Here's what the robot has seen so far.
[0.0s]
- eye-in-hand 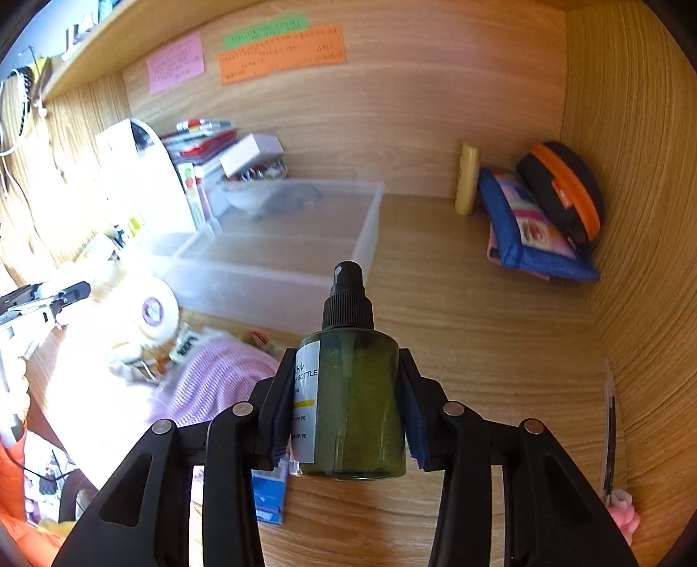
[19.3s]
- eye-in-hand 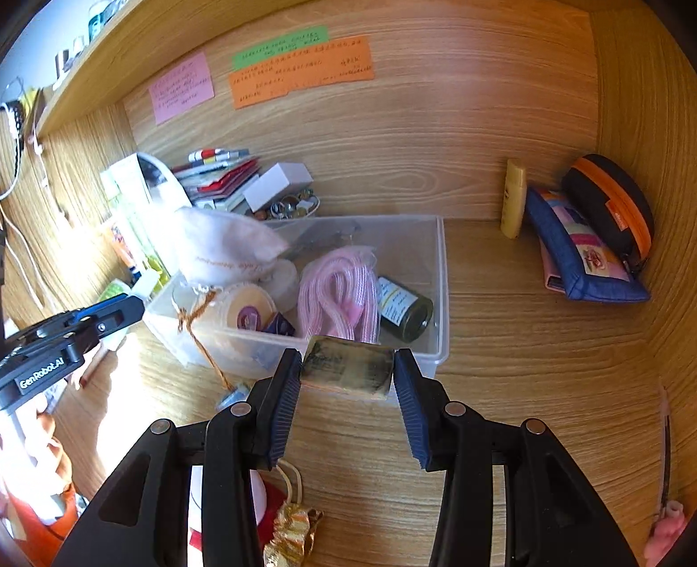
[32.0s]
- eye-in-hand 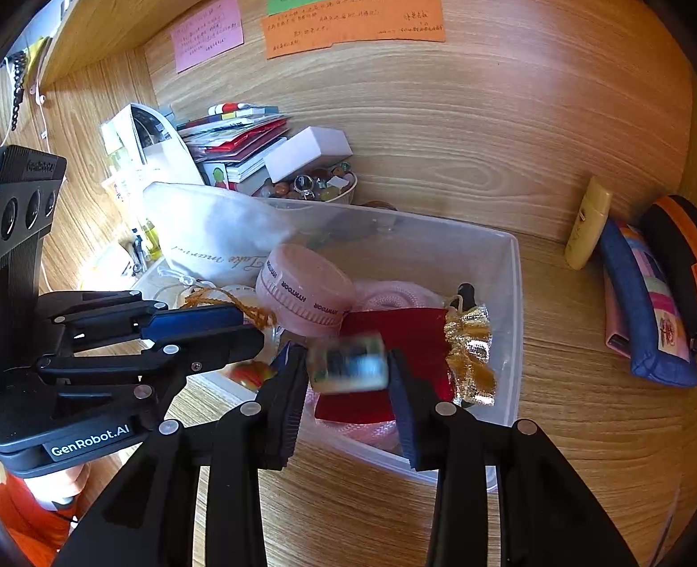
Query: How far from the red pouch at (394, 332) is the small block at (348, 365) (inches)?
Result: 2.0 inches
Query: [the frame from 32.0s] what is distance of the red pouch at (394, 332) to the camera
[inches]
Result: 5.9 inches
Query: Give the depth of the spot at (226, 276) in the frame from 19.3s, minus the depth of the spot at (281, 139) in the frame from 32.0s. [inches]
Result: -2.5 inches
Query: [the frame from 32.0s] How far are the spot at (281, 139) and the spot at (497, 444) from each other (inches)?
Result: 13.6 inches
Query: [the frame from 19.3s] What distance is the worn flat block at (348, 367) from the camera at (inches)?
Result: 4.5 inches
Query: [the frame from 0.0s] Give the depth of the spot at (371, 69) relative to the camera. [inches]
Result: 11.5 inches
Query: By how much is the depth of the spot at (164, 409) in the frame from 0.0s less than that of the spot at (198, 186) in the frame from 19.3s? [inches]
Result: 6.3 inches
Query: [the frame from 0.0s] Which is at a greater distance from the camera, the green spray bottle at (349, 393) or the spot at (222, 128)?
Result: the spot at (222, 128)
